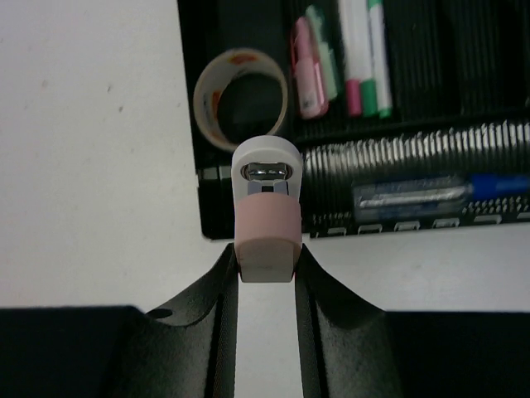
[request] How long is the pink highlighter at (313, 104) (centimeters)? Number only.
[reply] 8.6
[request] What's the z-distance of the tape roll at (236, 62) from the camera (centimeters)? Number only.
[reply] 28.1
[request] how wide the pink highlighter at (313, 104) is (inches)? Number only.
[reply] 0.9
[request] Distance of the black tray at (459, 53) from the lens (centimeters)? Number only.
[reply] 25.9
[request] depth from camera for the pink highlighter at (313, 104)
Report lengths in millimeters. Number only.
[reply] 272
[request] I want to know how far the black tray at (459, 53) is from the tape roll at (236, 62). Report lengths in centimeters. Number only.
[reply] 18.3
